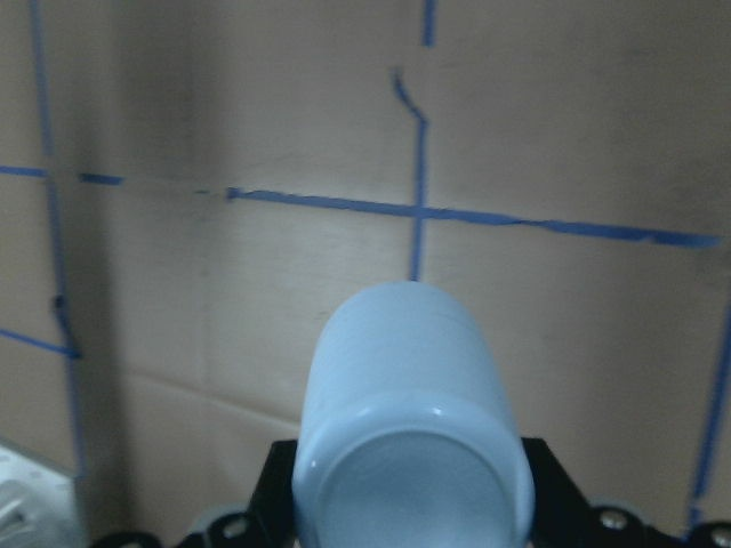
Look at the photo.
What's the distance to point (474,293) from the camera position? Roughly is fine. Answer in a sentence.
Measured from the camera, point (474,293) is 45 centimeters away.
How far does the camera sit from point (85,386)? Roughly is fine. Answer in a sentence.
Point (85,386) has a depth from the camera of 71 centimeters.
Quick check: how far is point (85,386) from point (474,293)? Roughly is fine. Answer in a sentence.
The straight-line distance between point (85,386) and point (474,293) is 56 centimeters.
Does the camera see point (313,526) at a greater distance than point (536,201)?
Nope
